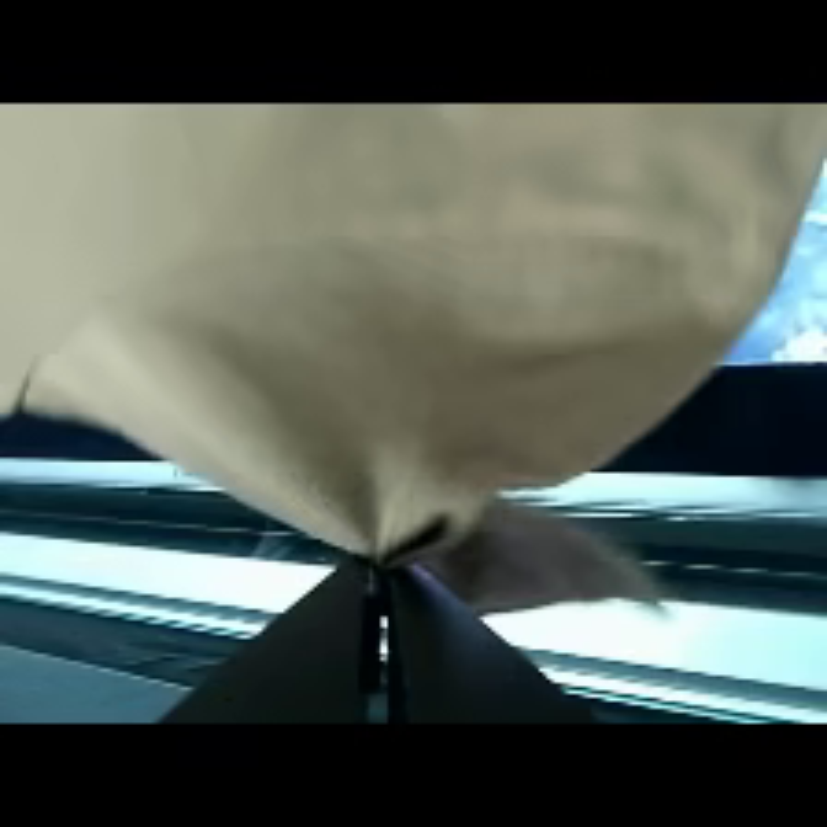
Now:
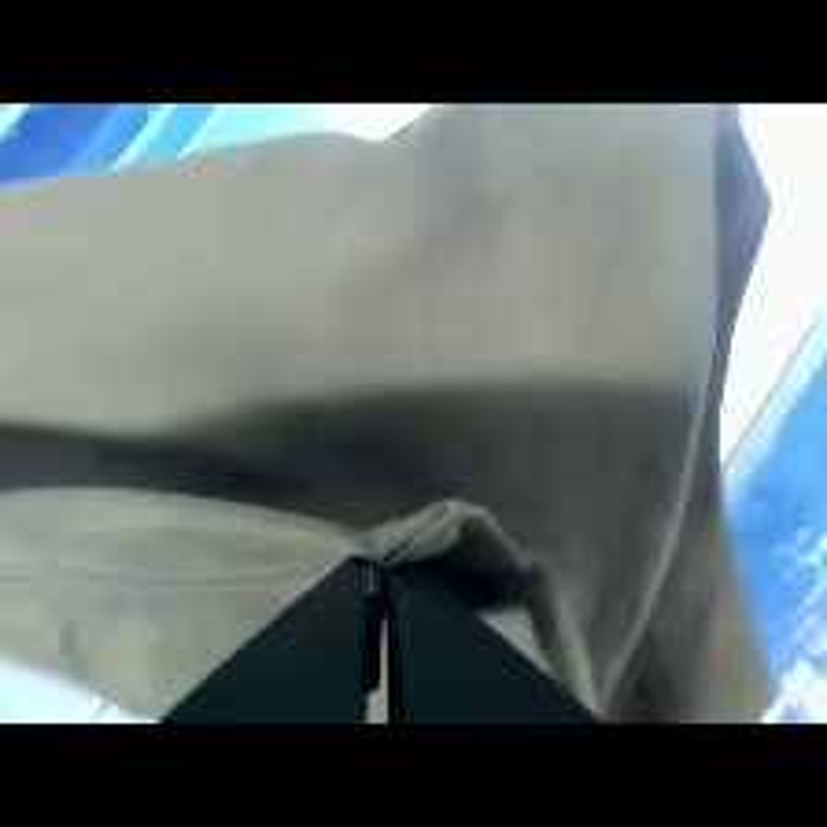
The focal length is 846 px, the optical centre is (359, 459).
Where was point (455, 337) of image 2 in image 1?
out of view
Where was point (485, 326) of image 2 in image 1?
out of view
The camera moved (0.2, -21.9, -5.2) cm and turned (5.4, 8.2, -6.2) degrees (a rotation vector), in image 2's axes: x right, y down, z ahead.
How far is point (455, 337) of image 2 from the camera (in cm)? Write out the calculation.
In image 1: out of view, so can't triangulate
Estimated depth ≈ 24.6 cm
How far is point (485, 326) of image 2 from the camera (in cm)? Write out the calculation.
In image 1: out of view, so can't triangulate
Estimated depth ≈ 24.5 cm
